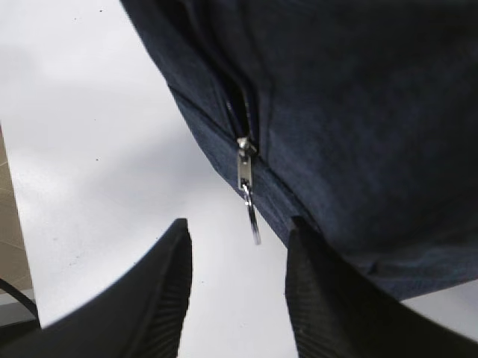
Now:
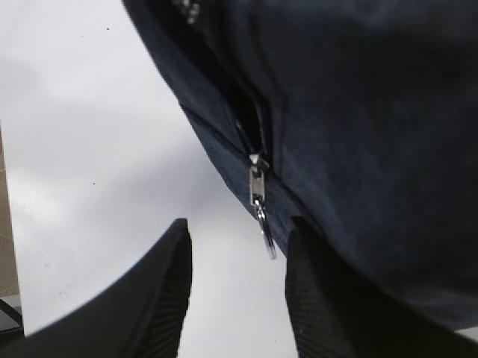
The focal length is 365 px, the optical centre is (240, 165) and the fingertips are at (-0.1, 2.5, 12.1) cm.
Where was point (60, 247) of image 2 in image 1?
[66, 222]
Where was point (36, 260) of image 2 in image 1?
[44, 235]
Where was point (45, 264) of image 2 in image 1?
[52, 238]
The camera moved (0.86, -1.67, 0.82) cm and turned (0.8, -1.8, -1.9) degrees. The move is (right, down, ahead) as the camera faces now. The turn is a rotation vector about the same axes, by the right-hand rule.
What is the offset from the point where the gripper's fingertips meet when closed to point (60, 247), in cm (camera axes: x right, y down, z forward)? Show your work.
Match in image 1: (66, 222)
Lens distortion: small
Corrected for the turn = (66, 222) rotated by (-0.8, 1.8, 1.9) degrees = (78, 221)
Shift in y = 221 - 247 = -26 px
Pixels from centre = 221 - 165 = 56 px
Depth = (focal length · move down - pixels from centre · move ahead) / shift = (365 · (-1.67) - 56 · 0.82) / (-26) = (-609.55 - 45.92) / (-26) = -655.47 / (-26) = 25.2 cm
Right of the camera = (x - centre x) · depth / focal length = (60 - 240) · 25.2 / 365 = -12.4 cm
Down from the camera = (y - centre y) · depth / focal length = (247 - 165) · 25.2 / 365 = 5.7 cm
Offset = (right, down, depth) - fingertips = (-12.4, 5.7, 25.2) - (-0.1, 2.5, 12.1) = (-12.3, 3.2, 13.1) cm
Between the fingers? no
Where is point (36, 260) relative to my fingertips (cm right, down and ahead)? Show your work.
Match in image 1: (44, 235)
Lens distortion: small
Corrected for the turn = (44, 235) rotated by (-0.8, 1.8, 1.9) degrees = (56, 233)
Shift in y = 233 - 260 = -27 px
Pixels from centre = 233 - 165 = 68 px
Depth = (focal length · move down - pixels from centre · move ahead) / shift = (365 · (-1.67) - 68 · 0.82) / (-27) = (-609.55 - 55.76) / (-27) = -665.31 / (-27) = 24.6 cm
Right of the camera ≈ -13.5 cm
Down from the camera ≈ 6.4 cm
Offset = (right, down, depth) - fingertips = (-13.5, 6.4, 24.6) - (-0.1, 2.5, 12.1) = (-13.4, 3.9, 12.5) cm
Between the fingers? no
